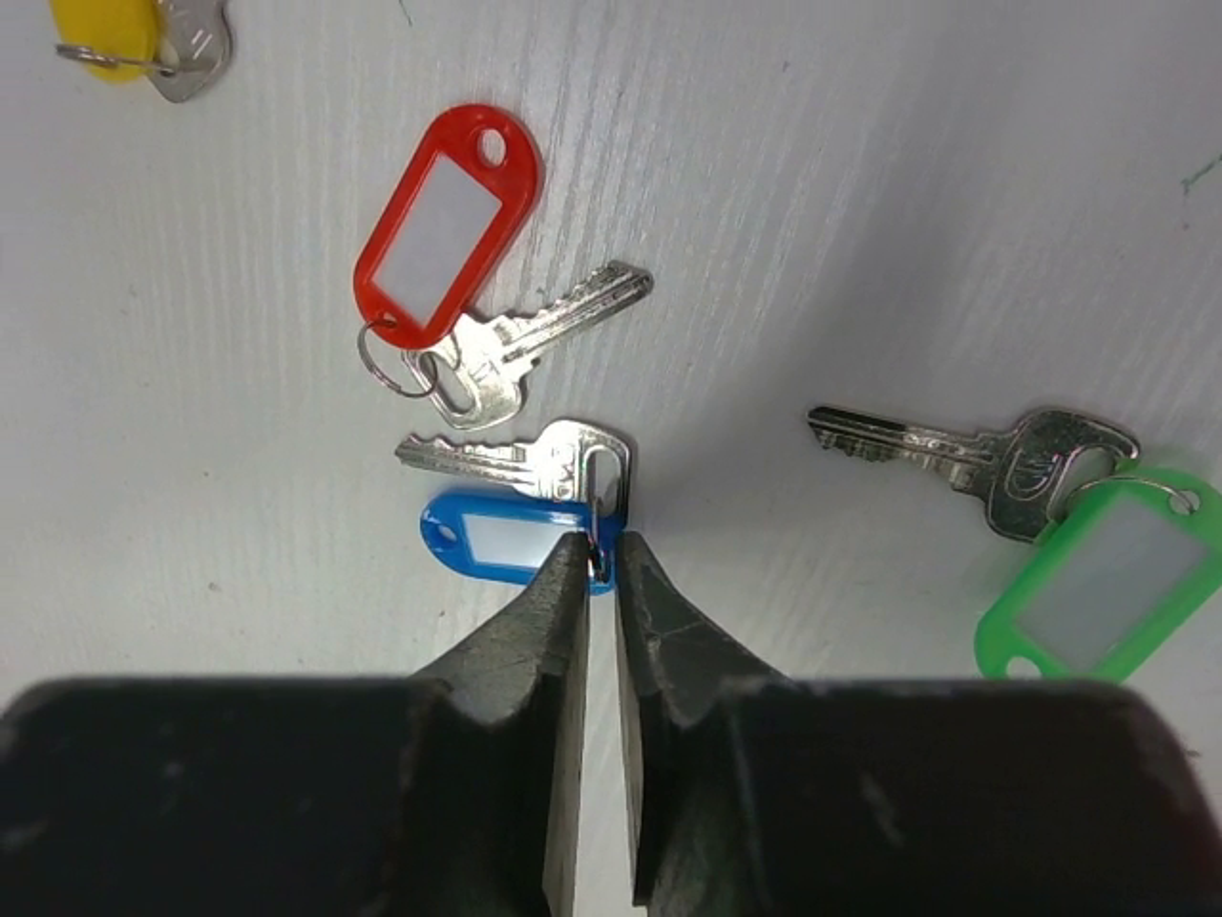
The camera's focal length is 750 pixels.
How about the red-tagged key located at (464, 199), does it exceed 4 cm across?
No.
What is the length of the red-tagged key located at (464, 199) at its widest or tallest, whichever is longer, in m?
0.049
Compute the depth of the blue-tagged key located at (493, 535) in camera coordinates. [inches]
6.4
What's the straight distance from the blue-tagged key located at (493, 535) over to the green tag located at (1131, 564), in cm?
11.8
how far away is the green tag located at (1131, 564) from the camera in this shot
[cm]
11.8
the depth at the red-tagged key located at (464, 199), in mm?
131
